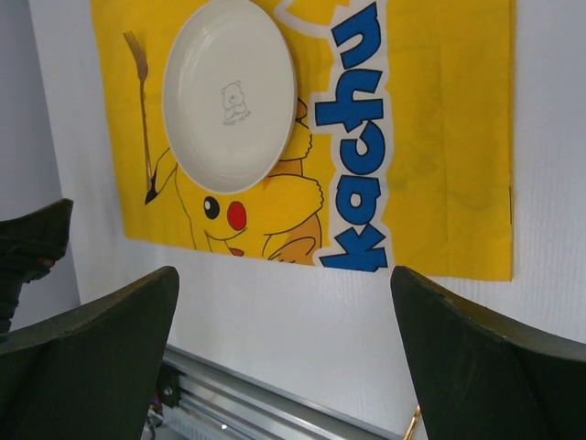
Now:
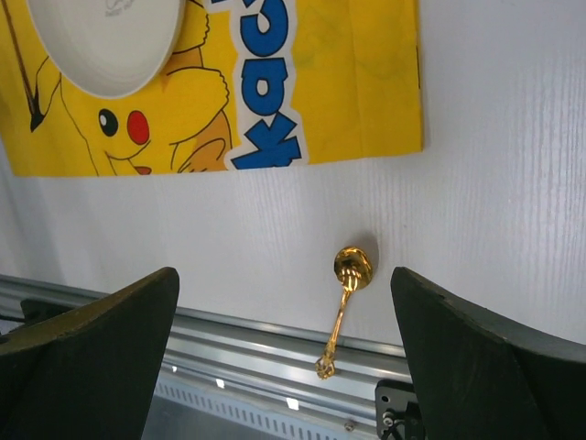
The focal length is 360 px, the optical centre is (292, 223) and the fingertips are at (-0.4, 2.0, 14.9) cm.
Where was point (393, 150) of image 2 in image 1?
[480, 275]
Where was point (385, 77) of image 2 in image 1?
[476, 209]
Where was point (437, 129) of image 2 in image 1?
[527, 263]
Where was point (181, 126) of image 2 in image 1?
[276, 221]
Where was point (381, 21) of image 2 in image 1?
[475, 160]
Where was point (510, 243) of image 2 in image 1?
out of view
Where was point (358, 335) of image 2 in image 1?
out of view
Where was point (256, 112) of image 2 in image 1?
[348, 220]
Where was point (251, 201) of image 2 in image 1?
[334, 296]
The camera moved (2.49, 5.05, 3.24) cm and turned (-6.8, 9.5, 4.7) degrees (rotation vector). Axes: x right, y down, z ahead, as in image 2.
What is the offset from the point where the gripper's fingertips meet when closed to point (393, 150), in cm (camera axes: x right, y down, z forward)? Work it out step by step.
Match in image 1: (480, 275)
Lens distortion: small
With the camera's turn undone = (480, 275) rotated by (6.8, -9.5, -4.7) degrees = (410, 218)
Shift in y = 218 - 150 = 68 px
Pixels from centre = 218 - 223 = -5 px
Depth = (focal length × move down - pixels from centre × move ahead) / shift = (360 × 5.05 - (-5) × 3.24) / 68 = (1818 - (-16.2)) / 68 = 1834.2 / 68 = 27.0 cm
Right of the camera = (x - centre x) × depth / focal length = (393 - 292) × 27.0 / 360 = 7.6 cm
Down from the camera = (y - centre y) × depth / focal length = (150 - 223) × 27.0 / 360 = -5.5 cm
From the fingertips = (right, down, depth) - fingertips = (7.6, -5.5, 27.0) - (-0.4, 2.0, 14.9) = (8.0, -7.5, 12.1) cm
Between the fingers? no
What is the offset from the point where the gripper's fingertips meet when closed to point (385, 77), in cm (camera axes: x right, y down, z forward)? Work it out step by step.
Match in image 1: (476, 209)
Lens distortion: small
With the camera's turn undone = (476, 209) rotated by (6.8, -9.5, -4.7) degrees = (405, 156)
Shift in y = 156 - 77 = 79 px
Pixels from centre = 156 - 223 = -67 px
Depth = (focal length × move down - pixels from centre × move ahead) / shift = (360 × 5.05 - (-67) × 3.24) / 79 = (1818 - (-217.08)) / 79 = 2035.08 / 79 = 25.8 cm
Right of the camera = (x - centre x) × depth / focal length = (385 - 292) × 25.8 / 360 = 6.7 cm
Down from the camera = (y - centre y) × depth / focal length = (77 - 223) × 25.8 / 360 = -10.5 cm
From the fingertips = (right, down, depth) - fingertips = (6.7, -10.5, 25.8) - (-0.4, 2.0, 14.9) = (7.1, -12.5, 10.9) cm
Between the fingers? no
